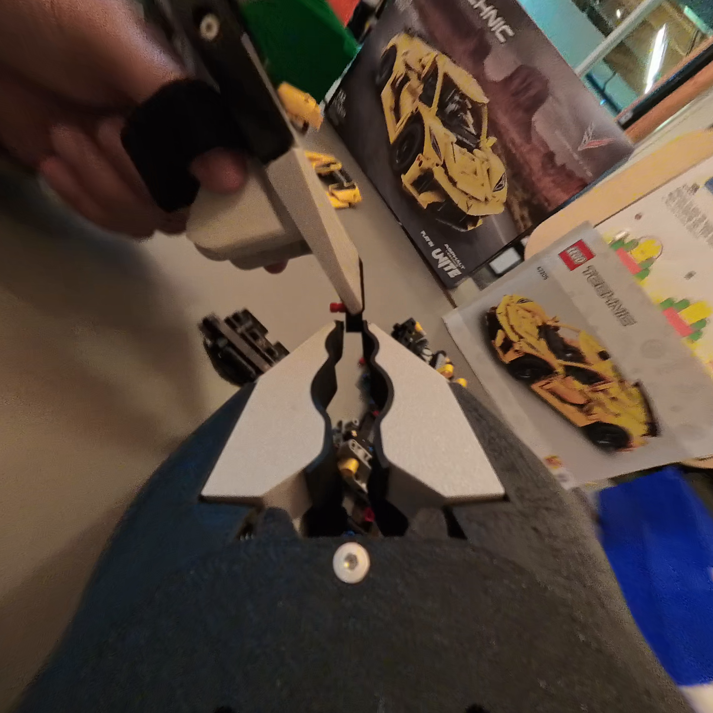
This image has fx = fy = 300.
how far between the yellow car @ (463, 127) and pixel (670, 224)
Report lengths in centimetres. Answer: 28.2 centimetres.
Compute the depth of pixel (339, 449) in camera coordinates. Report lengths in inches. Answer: 7.3 inches.
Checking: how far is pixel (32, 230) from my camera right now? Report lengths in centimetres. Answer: 15.7 centimetres.
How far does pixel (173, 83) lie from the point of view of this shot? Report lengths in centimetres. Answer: 9.6 centimetres.
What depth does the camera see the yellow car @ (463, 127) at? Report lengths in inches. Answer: 16.6 inches.
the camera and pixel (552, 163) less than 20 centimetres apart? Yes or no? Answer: No.
